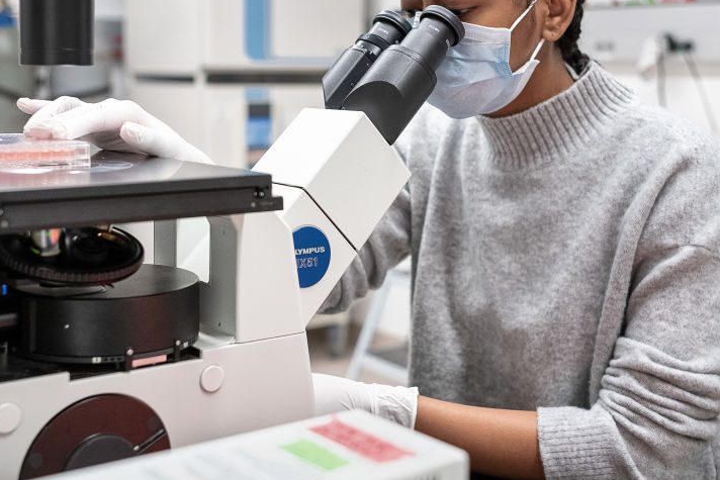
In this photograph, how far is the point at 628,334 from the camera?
103 cm

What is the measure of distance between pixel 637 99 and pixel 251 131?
201cm

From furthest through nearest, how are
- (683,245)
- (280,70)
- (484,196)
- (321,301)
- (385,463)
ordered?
(280,70), (484,196), (683,245), (321,301), (385,463)

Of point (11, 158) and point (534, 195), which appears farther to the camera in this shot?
point (534, 195)

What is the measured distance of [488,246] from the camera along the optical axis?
120 centimetres

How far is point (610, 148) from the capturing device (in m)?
1.14

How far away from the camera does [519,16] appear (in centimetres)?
111

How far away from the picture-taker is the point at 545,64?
1.19m

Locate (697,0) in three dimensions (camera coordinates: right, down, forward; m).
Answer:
(0.87, -0.62, 2.44)

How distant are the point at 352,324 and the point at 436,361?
7.77 feet

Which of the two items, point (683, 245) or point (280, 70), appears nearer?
point (683, 245)

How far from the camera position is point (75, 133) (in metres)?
0.81

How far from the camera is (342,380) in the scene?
89 centimetres

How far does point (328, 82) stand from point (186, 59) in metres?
2.18

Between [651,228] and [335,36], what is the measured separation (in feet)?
7.61

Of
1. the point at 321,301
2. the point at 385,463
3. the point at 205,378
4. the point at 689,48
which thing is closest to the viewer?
the point at 385,463

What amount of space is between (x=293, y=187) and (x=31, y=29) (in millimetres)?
239

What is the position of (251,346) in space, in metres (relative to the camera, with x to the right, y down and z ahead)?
(-0.08, 0.08, 0.73)

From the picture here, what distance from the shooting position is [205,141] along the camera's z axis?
304 centimetres

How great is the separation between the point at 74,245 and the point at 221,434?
0.58ft

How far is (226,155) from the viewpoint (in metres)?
3.05

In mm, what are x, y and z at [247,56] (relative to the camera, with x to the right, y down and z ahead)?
(-362, -591, 3065)

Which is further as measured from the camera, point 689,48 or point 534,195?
point 689,48
